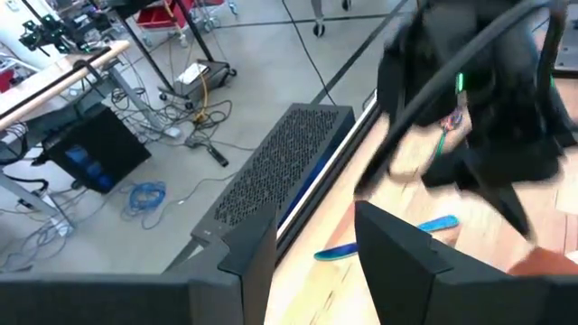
1. camera to the point at column 110, row 172 longer than camera to the point at column 493, row 188? Reply YES or NO.
YES
2. Compute the depth of the point at column 15, row 174 in camera coordinates.
That's 7.8ft.
3. When you look at this picture and think about how far things are from the camera, which would you say is nearer, the point at column 358, row 152 or the point at column 301, row 288?
The nearer one is the point at column 301, row 288.
4. From where this photo was taken, how far away is the point at column 78, row 212?
It's 7.0ft away.
5. Looking at this photo, what's the depth of the point at column 319, row 69?
7.9ft or so.
6. Measure how far the point at column 358, row 152 and the point at column 319, row 69 are from each other.
About 6.4ft apart.
